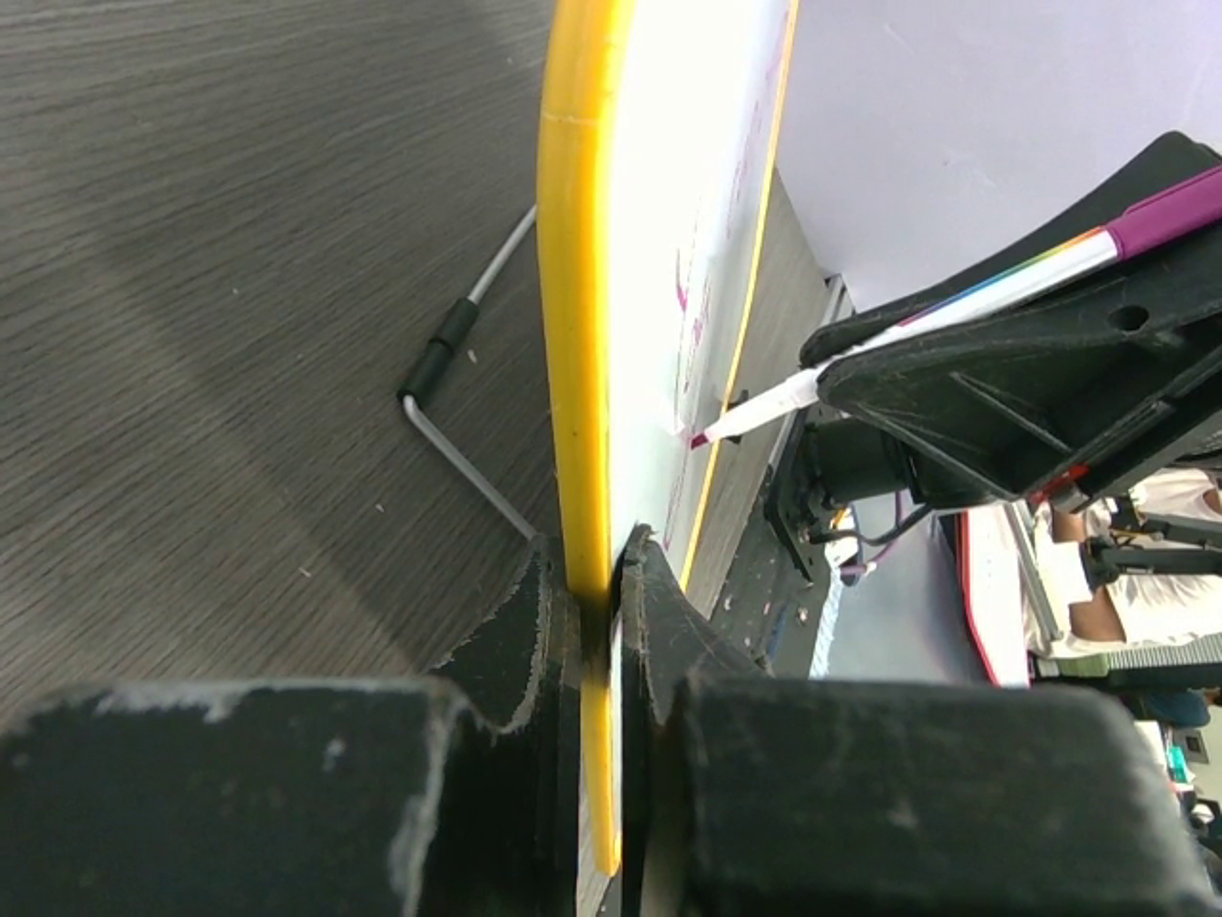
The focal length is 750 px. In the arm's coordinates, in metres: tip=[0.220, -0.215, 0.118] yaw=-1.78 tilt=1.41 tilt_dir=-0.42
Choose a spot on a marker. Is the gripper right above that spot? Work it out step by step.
Marker: pixel (1177, 211)
Spot straight below the gripper: (296, 628)
Offset right in the picture ≈ 0.098 m
Offset up in the picture ≈ 0.093 m
Picture right, in the arm's axes = (cos(yaw), sin(yaw)) = (cos(-1.78), sin(-1.78)) = (-0.208, -0.978)
Picture up, in the arm's axes = (-sin(yaw), cos(yaw)) = (0.978, -0.208)
Move = offset right * picture right + offset up * picture up = 0.098 * (-0.208, -0.978) + 0.093 * (0.978, -0.208) = (0.071, -0.115) m
New position = tip + move = (0.220, -0.215) + (0.071, -0.115) = (0.291, -0.330) m
Length of the move = sqrt(0.071^2 + (-0.115)^2) = 0.135 m
Lined up (within 0.02 m)? 0.135 >= 0.02, so no
